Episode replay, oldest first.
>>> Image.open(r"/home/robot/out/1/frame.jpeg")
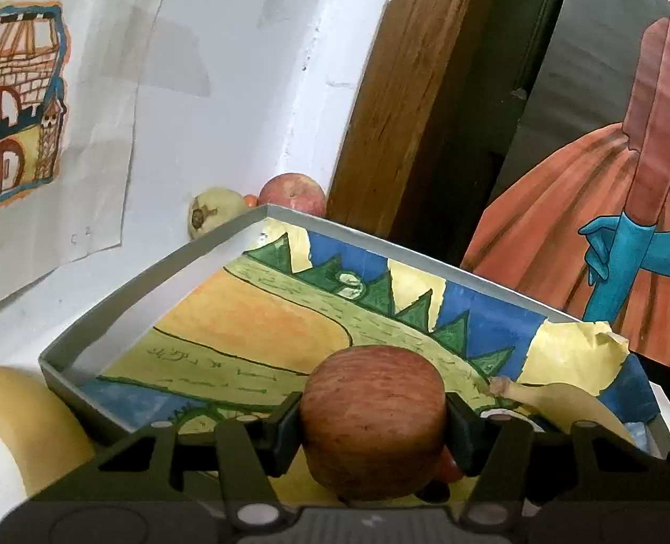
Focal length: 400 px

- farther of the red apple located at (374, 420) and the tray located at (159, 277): the tray
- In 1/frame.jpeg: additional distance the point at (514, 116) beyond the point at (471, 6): 18.9 centimetres
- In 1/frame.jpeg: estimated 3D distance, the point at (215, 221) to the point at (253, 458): 25.0 centimetres
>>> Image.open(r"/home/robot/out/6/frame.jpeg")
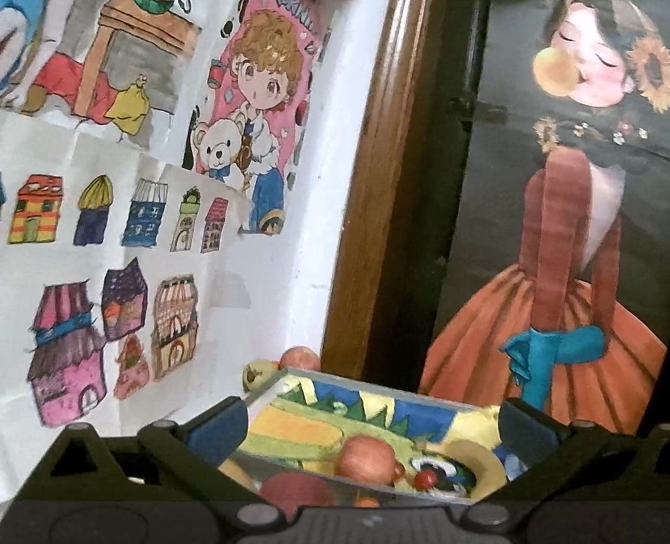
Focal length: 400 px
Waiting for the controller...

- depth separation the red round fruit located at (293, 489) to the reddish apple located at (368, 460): 7.1 centimetres
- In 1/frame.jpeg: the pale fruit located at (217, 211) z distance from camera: 30.5 centimetres
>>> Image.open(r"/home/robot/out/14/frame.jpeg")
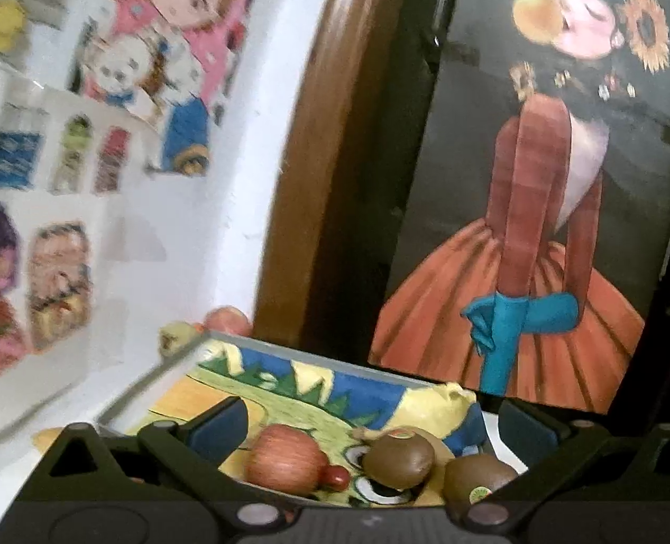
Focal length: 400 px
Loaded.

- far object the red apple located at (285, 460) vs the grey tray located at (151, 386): the grey tray
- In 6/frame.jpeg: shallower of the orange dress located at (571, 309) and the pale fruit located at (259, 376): the pale fruit
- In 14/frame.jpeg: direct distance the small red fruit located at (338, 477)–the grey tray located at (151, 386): 21.3 centimetres
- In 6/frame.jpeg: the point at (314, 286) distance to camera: 68.2 centimetres
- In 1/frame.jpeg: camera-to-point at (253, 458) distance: 8.0 centimetres
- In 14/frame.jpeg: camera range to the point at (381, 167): 73.7 centimetres
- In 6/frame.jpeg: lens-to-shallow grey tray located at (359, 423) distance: 51.1 centimetres
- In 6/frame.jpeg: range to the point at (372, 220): 64.6 centimetres
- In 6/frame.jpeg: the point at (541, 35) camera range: 73.2 centimetres
